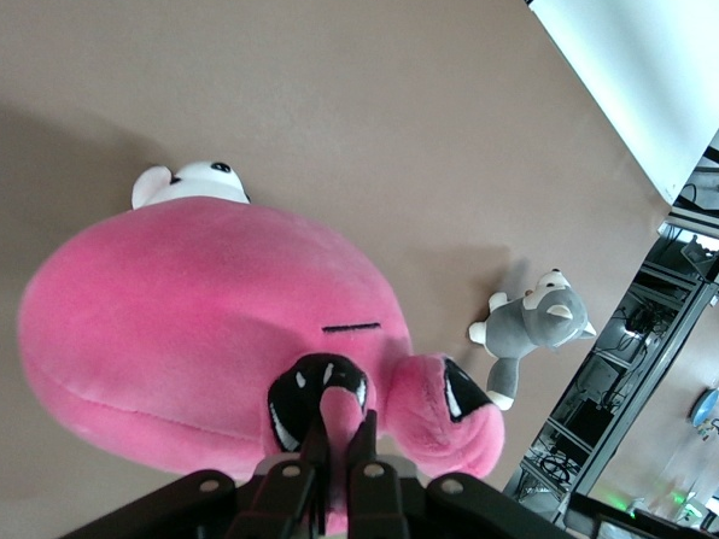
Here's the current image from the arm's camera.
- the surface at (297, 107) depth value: 54.2cm
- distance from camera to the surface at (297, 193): 58.4cm
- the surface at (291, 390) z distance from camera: 15.3cm
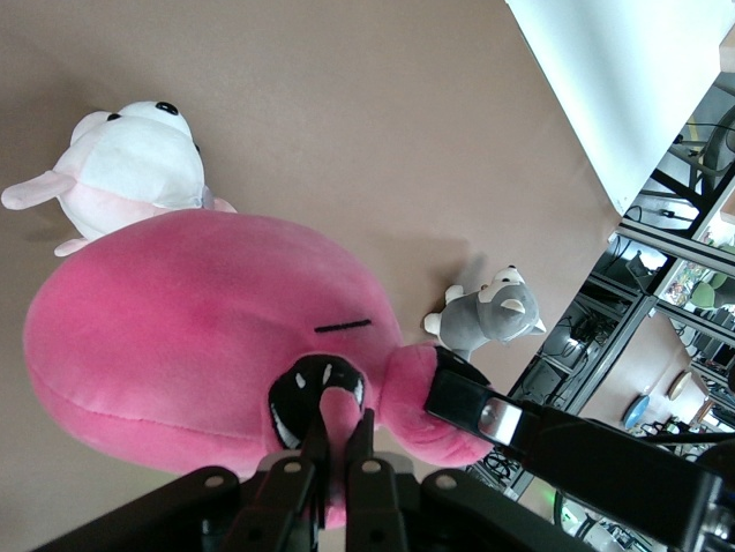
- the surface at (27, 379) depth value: 48.7cm
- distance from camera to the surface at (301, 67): 52.0cm
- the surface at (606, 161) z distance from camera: 100.6cm
